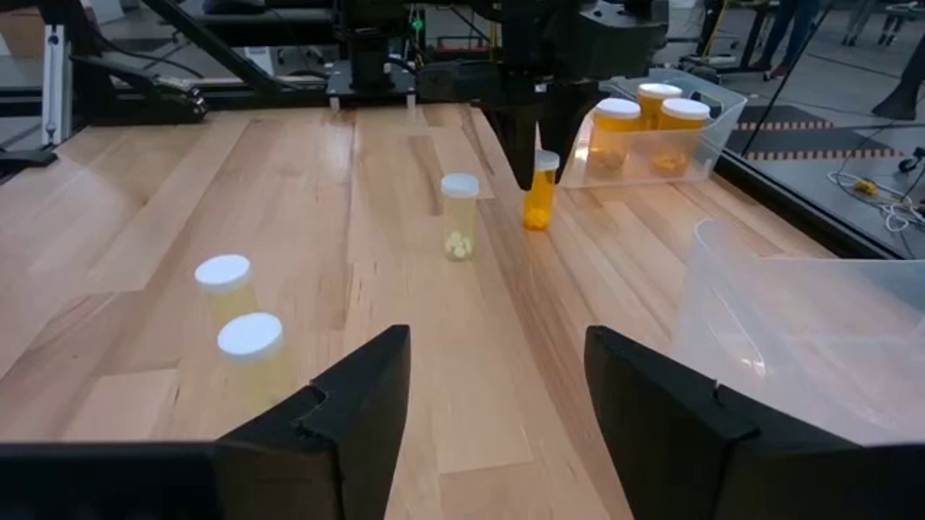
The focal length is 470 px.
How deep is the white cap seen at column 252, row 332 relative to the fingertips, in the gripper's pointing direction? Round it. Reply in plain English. Along where the gripper points, the separation between its tips and the white cap seen at column 252, row 332 is 9 cm.
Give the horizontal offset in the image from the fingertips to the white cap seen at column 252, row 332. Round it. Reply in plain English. To line the gripper up with the white cap seen at column 252, row 332, it needs to move 10 cm left.
